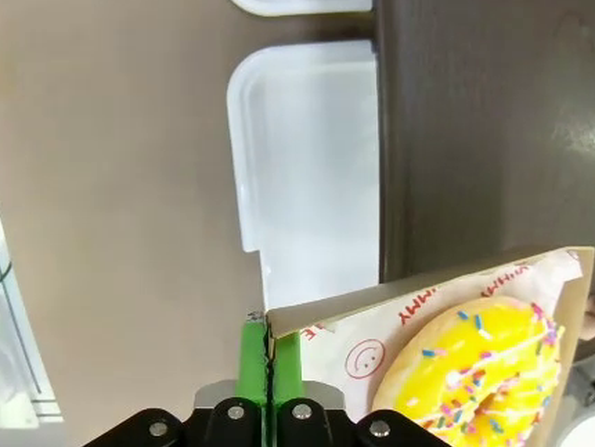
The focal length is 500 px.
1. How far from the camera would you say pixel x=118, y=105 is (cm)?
42.0 centimeters
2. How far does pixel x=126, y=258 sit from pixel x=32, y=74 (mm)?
199 millimeters
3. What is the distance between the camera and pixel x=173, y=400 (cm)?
53.6 centimeters
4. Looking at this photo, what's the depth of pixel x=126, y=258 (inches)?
18.5 inches
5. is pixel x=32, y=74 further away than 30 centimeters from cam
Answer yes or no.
yes
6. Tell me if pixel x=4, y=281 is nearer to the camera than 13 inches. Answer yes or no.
no
